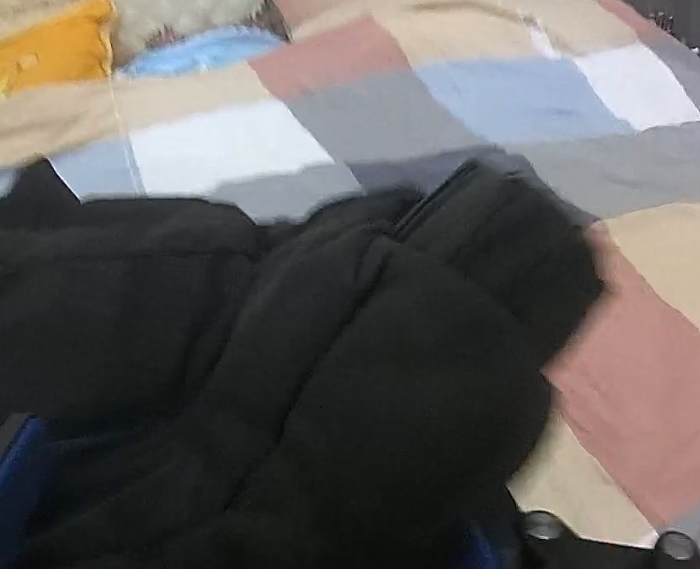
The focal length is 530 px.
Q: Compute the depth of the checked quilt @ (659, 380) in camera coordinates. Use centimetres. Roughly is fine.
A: 32cm
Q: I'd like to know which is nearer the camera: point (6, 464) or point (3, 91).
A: point (6, 464)
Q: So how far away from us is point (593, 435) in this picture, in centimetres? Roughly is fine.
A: 29cm
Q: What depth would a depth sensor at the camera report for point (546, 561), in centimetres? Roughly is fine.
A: 7cm
